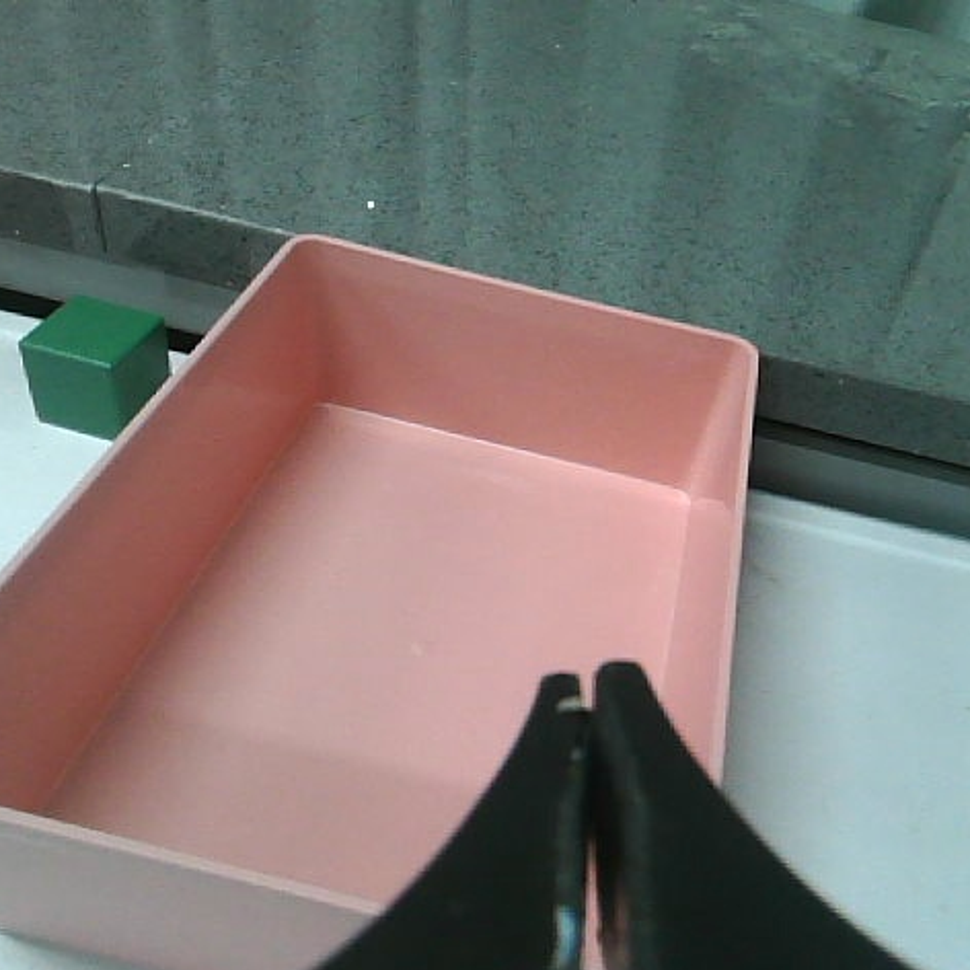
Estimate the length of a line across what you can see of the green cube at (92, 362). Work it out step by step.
True span ≈ 6.7 cm
Endpoints: (75, 430), (107, 303)
Span in pixels = √((107 − 75)² + (430 − 303)²) = 131 px
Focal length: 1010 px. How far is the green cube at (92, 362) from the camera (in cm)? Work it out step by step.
Distance = focal length × true span ÷ span in pixels = 1010 × 6.7 ÷ 131 = 51.7 cm
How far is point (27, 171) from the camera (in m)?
0.518
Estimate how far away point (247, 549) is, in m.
0.475
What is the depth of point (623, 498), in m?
0.547
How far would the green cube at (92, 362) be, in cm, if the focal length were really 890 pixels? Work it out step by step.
Distance = focal length × true span ÷ span in pixels = 890 × 6.7 ÷ 131 = 45.5 cm
